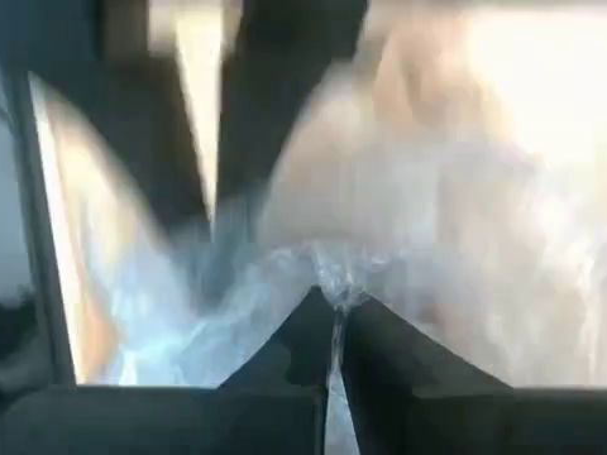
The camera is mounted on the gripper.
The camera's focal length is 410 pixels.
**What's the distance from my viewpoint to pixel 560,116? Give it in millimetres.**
207 mm

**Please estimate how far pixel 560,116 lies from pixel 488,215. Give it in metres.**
0.064 m

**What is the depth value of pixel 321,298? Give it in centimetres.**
9.4 cm

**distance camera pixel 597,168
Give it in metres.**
0.201 m

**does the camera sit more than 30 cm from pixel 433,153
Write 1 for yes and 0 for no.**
0

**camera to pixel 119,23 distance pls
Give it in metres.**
0.086 m

